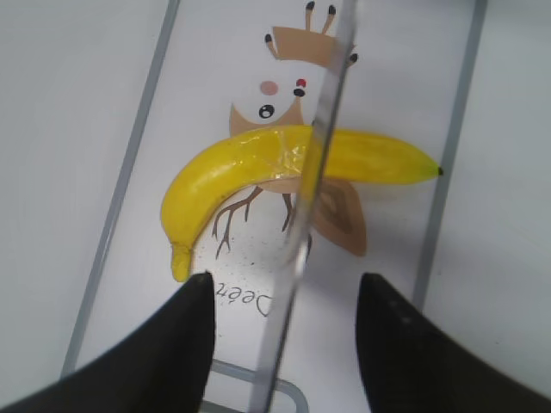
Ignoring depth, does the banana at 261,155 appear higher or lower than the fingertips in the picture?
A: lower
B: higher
B
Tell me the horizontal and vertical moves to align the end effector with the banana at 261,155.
1.3 centimeters to the left, 0.3 centimeters up
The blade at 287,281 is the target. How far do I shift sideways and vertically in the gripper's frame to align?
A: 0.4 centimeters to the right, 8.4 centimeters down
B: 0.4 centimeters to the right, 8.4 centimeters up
A
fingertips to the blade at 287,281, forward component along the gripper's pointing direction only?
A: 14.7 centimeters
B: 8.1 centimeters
A
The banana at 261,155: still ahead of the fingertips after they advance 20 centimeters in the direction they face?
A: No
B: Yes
A
